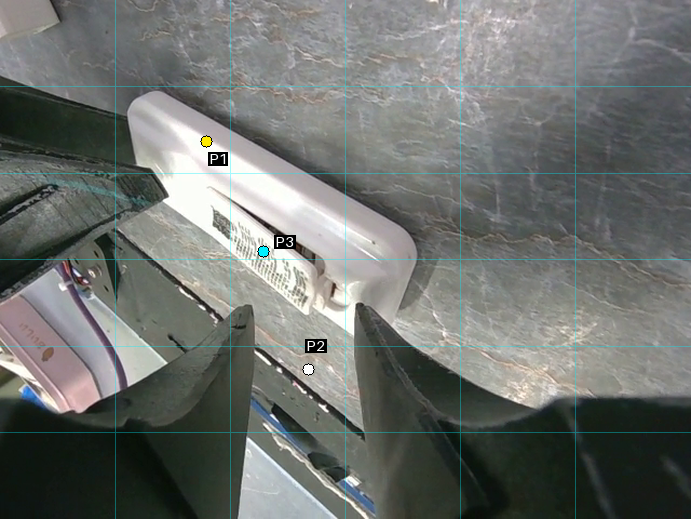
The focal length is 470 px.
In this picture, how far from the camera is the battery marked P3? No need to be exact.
Maybe 16 centimetres.
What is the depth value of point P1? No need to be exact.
I'd estimate 16 centimetres.
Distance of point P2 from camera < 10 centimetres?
no
